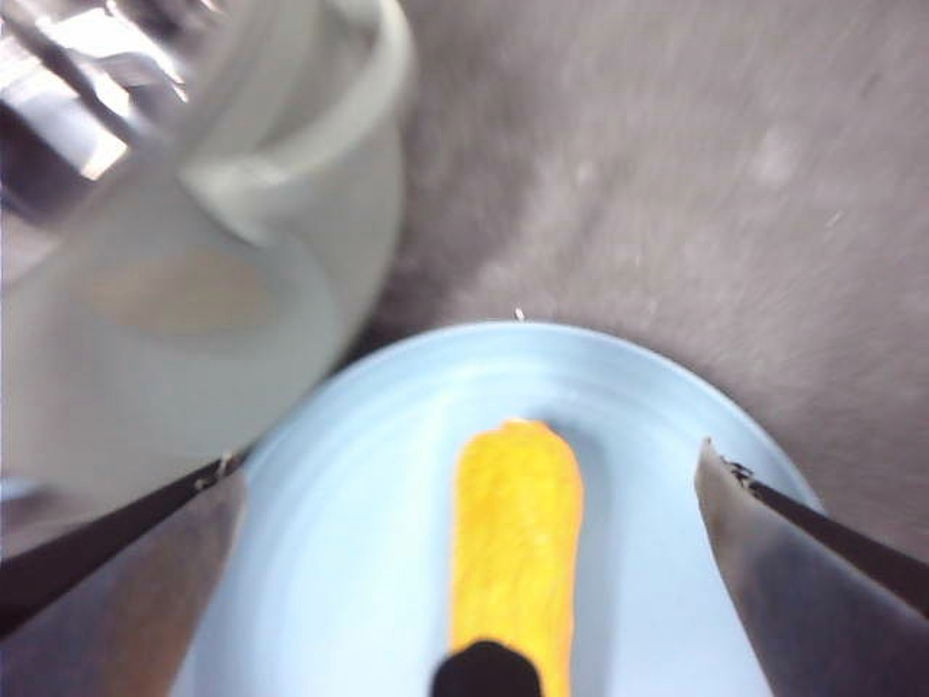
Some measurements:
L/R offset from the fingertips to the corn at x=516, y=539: 12 mm to the right
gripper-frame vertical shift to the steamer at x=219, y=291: 23 mm up
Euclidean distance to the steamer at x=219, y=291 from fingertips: 90 mm
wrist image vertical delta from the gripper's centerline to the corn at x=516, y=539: 51 mm down
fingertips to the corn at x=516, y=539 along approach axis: 44 mm
